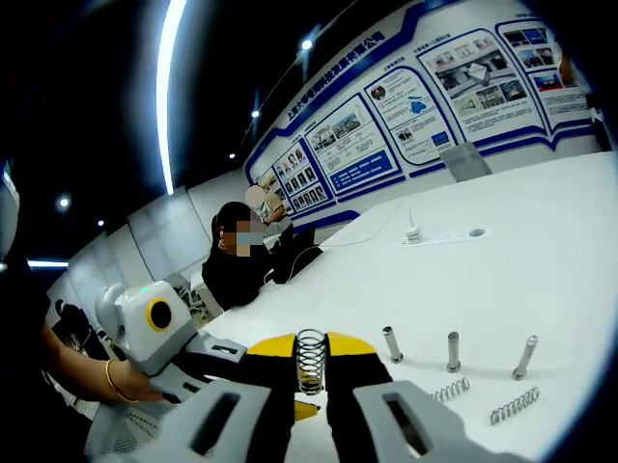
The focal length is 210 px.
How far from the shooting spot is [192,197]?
4.096 meters

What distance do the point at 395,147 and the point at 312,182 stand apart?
1.584 meters

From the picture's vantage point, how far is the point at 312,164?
3035mm

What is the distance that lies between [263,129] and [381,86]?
2.489 metres

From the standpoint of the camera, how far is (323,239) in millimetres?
3883

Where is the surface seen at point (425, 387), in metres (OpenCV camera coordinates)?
(0.121, 0.160, 0.149)

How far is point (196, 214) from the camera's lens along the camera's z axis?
4.120 meters

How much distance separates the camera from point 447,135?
1486mm

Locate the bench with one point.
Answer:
(541, 279)

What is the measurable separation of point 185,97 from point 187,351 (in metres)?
3.065

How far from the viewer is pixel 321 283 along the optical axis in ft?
1.809

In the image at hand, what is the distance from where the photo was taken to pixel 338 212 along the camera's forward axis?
10.541 ft

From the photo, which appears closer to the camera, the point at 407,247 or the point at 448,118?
the point at 407,247

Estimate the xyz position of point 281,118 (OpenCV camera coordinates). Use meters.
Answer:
(-0.522, -2.012, 2.932)

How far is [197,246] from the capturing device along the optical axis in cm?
405.5

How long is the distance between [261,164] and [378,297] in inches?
166.93

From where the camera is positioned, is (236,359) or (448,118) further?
(448,118)

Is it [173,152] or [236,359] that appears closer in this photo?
[236,359]
